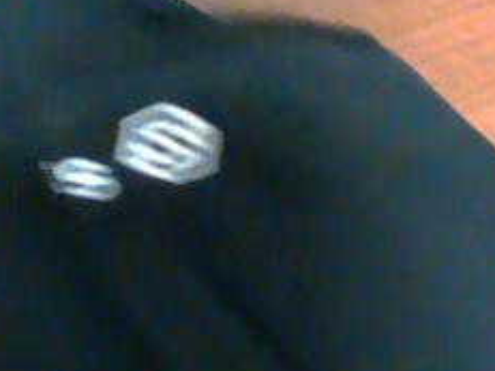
Prompt: Which side of the white logo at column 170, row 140 would you tap to send it toward the middle of the picture, left or right?
(A) right (B) left
Response: (B)

Prompt: Sliding the camera sideways to centre the white logo, which way should it move, right or left?
(A) right (B) left
Response: (B)

